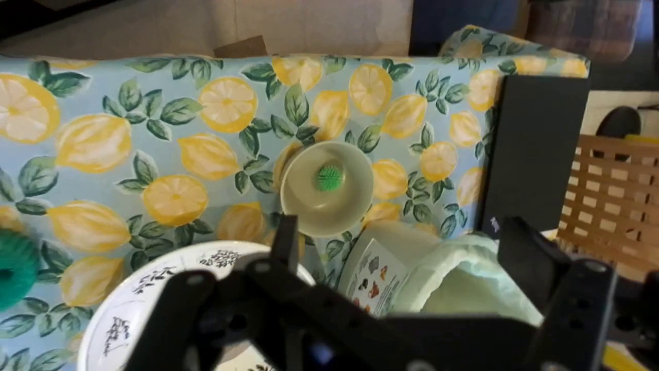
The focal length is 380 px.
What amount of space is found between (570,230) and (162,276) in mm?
997

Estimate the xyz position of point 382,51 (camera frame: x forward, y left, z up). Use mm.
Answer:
(1448, -197, 515)

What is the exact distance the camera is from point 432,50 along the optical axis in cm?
152.9

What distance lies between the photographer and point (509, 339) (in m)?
0.088

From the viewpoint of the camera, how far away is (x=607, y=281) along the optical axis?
4.27 inches

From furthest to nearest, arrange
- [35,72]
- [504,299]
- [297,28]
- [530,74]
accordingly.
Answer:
[297,28] → [530,74] → [504,299] → [35,72]

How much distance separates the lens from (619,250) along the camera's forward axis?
36.09 inches

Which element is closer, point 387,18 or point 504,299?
point 504,299

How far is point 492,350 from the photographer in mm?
85

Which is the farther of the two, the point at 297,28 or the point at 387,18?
the point at 387,18

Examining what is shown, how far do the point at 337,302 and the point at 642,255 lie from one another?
1073mm

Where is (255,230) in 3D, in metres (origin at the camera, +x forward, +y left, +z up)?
(0.582, 0.117, -0.068)

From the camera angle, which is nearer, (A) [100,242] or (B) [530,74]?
(A) [100,242]

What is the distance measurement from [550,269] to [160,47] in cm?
125.5

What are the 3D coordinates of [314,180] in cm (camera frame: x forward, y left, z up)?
(59.0, 2.5, 0.9)

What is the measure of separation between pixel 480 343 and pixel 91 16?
4.242 ft

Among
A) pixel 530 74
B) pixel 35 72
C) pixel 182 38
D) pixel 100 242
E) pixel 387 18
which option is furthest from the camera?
pixel 387 18

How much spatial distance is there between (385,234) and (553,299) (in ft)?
1.738

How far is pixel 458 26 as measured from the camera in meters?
1.540

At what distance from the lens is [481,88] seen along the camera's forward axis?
0.671 metres

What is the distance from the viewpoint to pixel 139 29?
1.104 metres

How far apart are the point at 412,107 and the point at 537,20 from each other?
32.46 inches

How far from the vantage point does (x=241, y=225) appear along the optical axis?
0.571 metres
